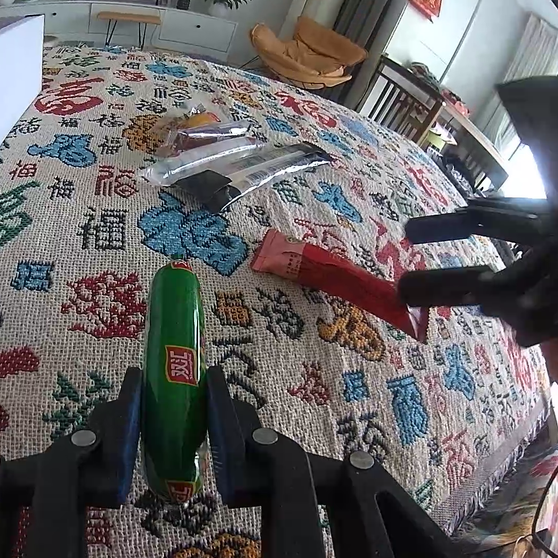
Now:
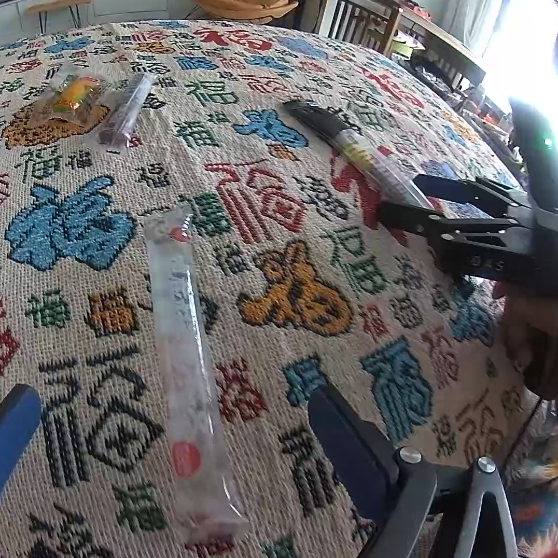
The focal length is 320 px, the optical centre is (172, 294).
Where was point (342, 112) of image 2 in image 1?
[387, 200]
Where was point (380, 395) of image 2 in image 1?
[397, 409]
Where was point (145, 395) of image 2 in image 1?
[255, 374]
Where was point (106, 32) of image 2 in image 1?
[200, 69]
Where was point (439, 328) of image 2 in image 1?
[436, 375]
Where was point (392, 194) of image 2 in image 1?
[416, 273]
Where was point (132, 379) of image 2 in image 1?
[246, 361]
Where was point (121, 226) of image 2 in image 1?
[238, 246]
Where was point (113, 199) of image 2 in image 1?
[230, 224]
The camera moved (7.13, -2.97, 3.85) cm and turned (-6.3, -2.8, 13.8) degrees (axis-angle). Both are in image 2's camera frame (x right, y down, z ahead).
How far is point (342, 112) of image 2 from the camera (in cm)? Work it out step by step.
Same point in image 1: (387, 200)
Lens distortion: too large to triangulate
Depth by eye ≈ 25.6 cm
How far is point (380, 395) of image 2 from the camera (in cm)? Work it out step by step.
Same point in image 1: (397, 409)
Lens distortion: too large to triangulate
Depth by eye ≈ 12.8 cm
